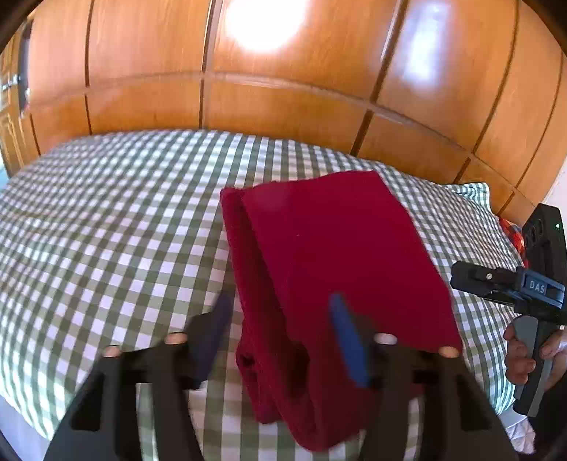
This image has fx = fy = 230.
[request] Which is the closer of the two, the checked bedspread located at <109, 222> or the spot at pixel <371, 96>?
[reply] The checked bedspread located at <109, 222>.
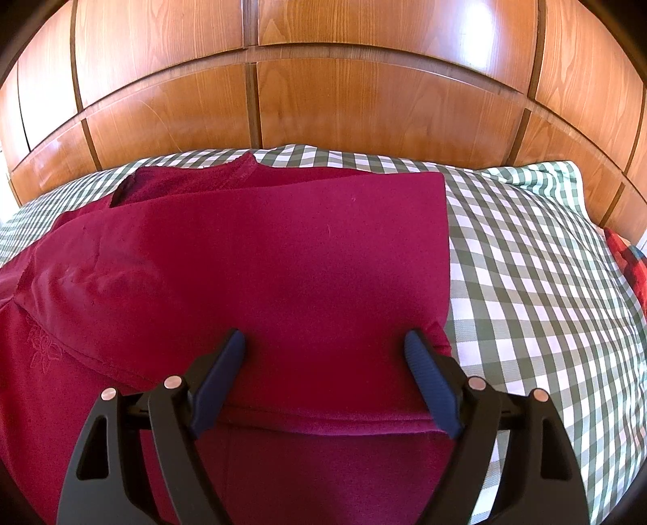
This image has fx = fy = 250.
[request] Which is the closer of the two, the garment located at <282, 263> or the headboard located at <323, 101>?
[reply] The garment.
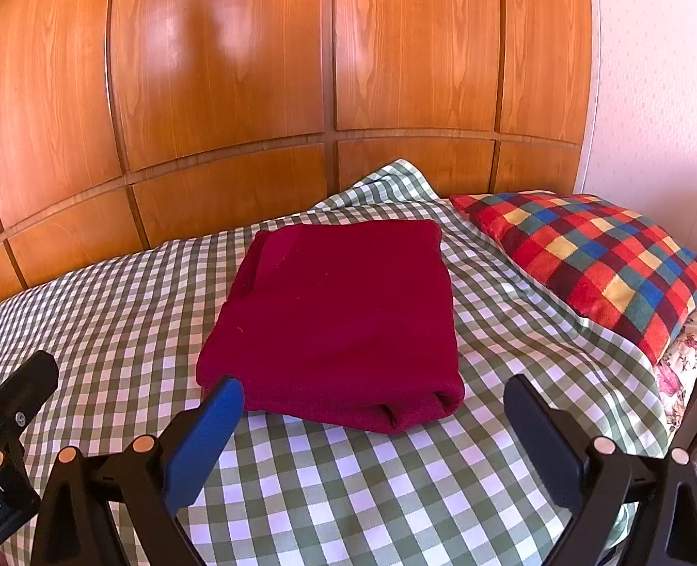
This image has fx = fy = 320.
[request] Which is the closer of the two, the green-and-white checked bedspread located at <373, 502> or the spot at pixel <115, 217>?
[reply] The green-and-white checked bedspread located at <373, 502>.
